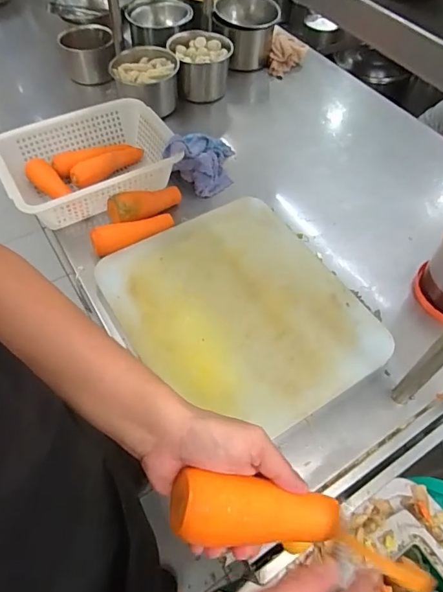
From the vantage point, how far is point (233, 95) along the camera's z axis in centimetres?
107.4

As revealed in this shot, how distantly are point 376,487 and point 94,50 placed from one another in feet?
3.550

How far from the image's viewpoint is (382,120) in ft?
3.522

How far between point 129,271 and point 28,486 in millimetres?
494

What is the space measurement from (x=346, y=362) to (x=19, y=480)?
0.500m

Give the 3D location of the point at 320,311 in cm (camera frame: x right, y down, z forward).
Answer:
(15.7, 2.2, 69.8)

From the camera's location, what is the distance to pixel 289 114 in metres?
1.082

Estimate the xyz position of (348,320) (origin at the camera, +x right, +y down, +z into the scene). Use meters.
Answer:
(0.199, 0.037, 0.689)

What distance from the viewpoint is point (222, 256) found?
2.498ft

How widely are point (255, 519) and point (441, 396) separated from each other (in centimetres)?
44.3

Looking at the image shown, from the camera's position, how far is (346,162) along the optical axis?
97.8cm

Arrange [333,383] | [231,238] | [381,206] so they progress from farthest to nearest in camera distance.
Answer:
[381,206] → [231,238] → [333,383]

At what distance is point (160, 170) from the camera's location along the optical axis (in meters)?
0.782

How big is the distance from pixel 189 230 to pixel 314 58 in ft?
2.430

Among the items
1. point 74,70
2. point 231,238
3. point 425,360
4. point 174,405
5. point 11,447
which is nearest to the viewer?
point 11,447

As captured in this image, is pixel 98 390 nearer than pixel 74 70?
Yes

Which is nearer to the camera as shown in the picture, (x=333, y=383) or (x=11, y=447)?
(x=11, y=447)

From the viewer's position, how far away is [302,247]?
78.3cm

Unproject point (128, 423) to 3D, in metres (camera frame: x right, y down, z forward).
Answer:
(-0.073, 0.098, 0.353)

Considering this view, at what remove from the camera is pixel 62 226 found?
80.4 centimetres

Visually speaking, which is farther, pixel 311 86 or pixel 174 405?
pixel 311 86

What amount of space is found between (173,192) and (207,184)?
3.18 inches

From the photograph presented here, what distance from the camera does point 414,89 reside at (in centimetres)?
174.6
